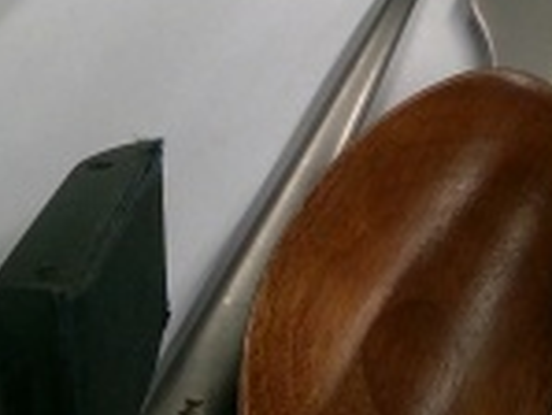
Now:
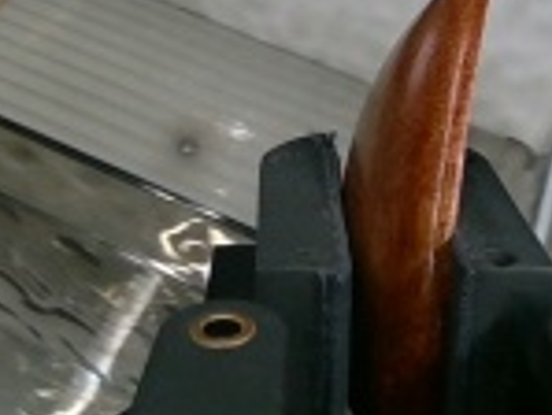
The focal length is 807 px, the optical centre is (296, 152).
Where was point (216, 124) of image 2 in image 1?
out of view
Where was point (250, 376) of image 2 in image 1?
on the gripper
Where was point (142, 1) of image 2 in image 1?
out of view
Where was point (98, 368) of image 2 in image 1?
out of view
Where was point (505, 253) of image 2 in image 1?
on the gripper
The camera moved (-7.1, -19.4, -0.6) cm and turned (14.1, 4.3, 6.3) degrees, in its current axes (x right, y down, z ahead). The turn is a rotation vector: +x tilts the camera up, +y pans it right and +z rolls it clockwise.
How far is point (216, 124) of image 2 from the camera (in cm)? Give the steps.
Match in image 1: out of view, so can't triangulate
Depth by eye ≈ 32.6 cm
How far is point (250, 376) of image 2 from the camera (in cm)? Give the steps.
Match in image 1: it moves with the camera, so can't triangulate
Depth by eye ≈ 6.4 cm
